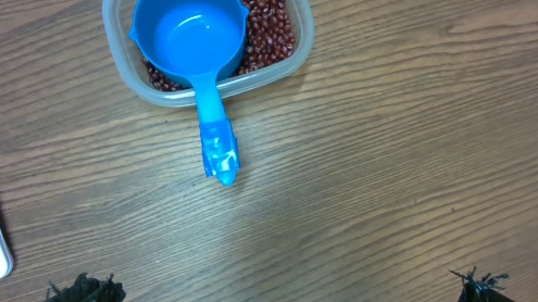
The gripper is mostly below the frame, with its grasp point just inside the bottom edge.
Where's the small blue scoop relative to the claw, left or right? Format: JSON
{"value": "left"}
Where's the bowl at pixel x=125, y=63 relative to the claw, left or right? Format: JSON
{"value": "left"}
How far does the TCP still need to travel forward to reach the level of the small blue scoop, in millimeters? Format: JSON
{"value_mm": 278}
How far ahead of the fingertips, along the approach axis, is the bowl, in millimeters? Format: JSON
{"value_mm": 208}
